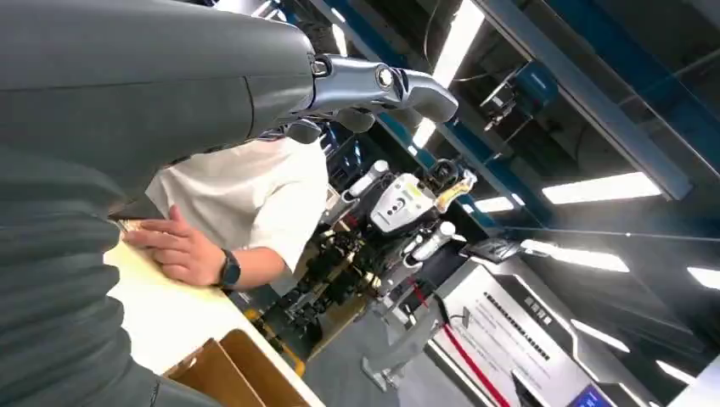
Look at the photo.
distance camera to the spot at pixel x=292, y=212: 0.89 m
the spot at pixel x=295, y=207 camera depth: 0.90 m
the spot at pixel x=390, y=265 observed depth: 2.06 m
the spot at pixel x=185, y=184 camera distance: 0.94 m
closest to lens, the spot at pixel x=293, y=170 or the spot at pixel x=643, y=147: the spot at pixel x=293, y=170
